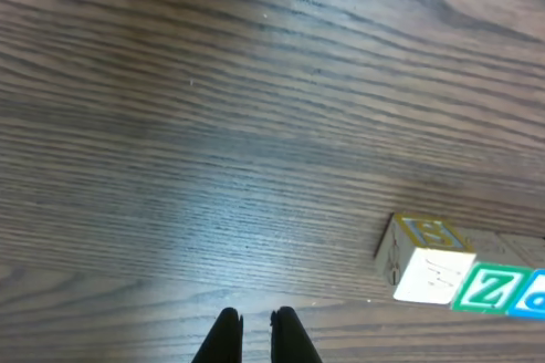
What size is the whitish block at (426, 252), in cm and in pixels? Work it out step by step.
Actual span ~ 4.4 cm
Opposite edges: (407, 300), (440, 219)
Apparent span = sqrt((440 - 407)**2 + (300 - 219)**2) = 87 px
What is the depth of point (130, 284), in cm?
19.7
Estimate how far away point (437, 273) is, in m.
0.162
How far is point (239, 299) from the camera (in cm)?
20.6
